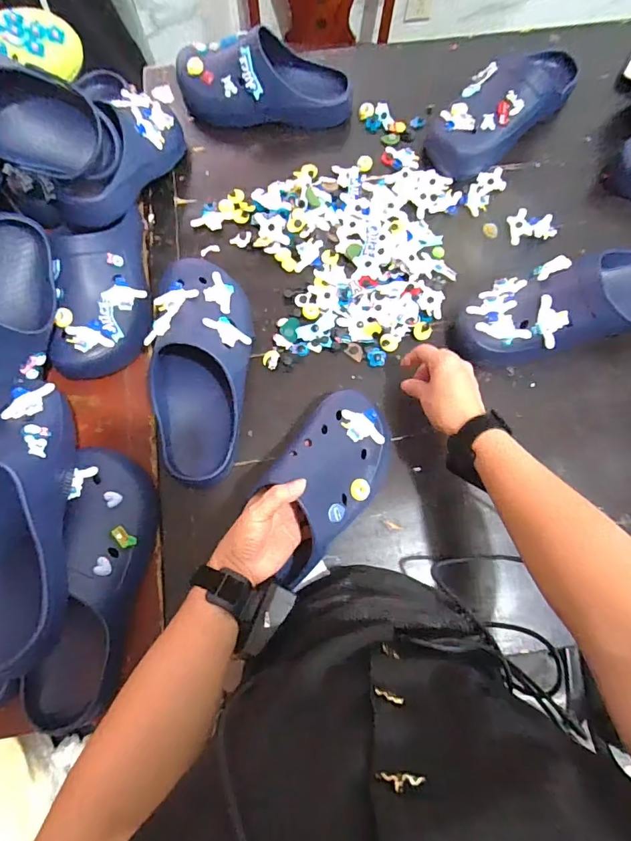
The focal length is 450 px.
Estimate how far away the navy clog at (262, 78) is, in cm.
69.5
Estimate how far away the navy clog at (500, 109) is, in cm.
69.1
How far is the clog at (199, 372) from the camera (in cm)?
57.5
